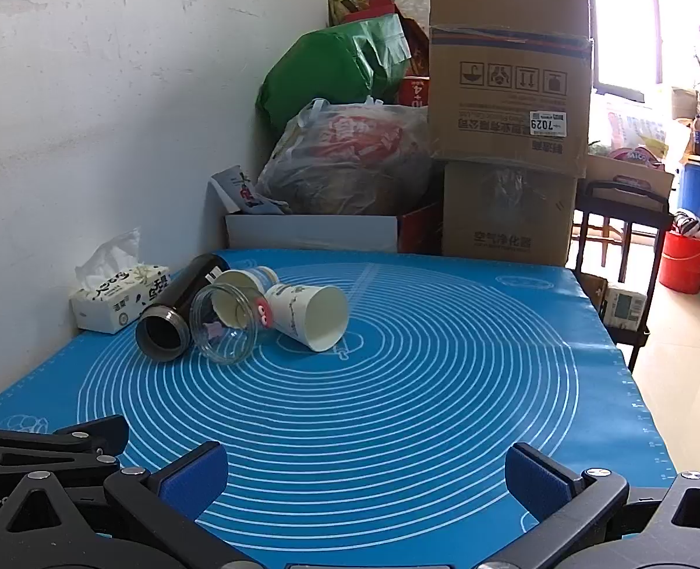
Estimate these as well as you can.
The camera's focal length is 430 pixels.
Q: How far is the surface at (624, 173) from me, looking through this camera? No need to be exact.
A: around 0.69 m
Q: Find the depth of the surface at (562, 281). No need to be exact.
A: around 0.64 m
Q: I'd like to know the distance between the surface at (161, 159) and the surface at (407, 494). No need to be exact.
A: around 0.67 m
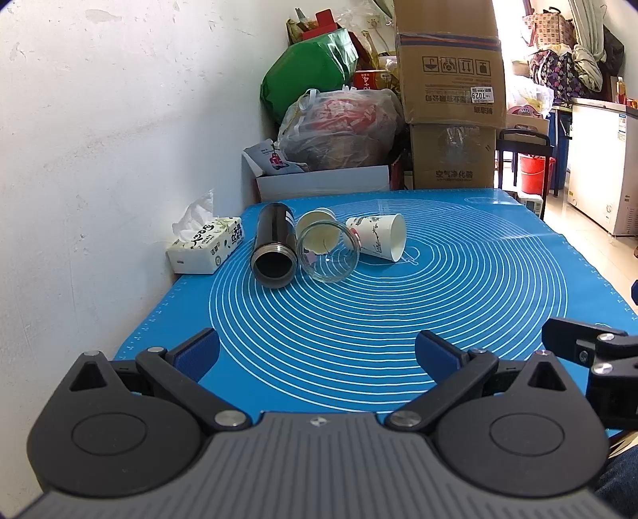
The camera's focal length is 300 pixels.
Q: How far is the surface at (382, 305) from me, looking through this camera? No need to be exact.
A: around 0.34 m
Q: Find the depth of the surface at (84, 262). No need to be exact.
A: around 0.29 m
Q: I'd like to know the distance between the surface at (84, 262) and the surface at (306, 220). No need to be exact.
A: around 0.32 m
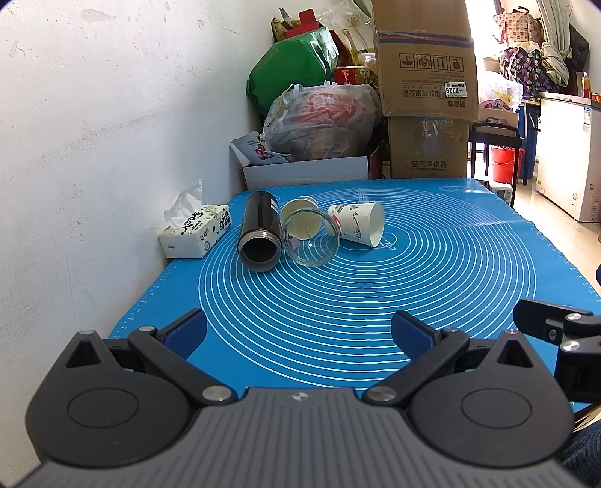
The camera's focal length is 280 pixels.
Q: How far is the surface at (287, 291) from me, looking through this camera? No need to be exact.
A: around 0.36 m
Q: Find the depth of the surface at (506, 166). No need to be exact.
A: around 1.79 m
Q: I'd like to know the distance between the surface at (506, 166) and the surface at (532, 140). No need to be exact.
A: around 0.42 m
